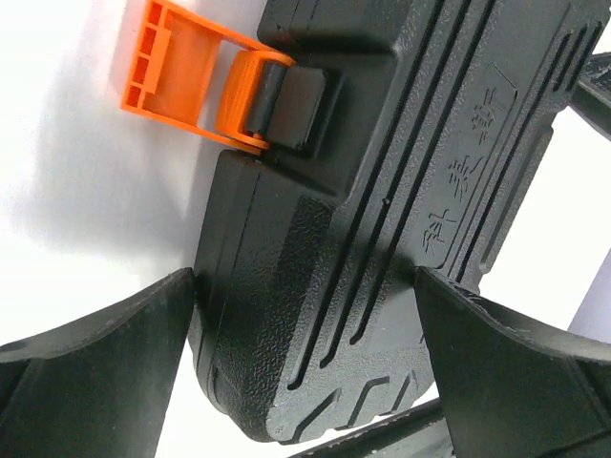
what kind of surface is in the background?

It's a plain, smooth white surface.

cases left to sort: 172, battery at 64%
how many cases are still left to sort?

172 cases

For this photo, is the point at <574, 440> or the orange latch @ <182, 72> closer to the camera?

The point at <574, 440>, by the look of it.

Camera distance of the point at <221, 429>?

It's roughly 21.7 cm from the lens.

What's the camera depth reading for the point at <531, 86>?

It's roughly 15.3 cm from the lens.

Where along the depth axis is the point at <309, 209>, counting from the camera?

I'd say 11.9 cm.

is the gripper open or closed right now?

Open, around the case

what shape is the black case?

Boxy, with rounded corners

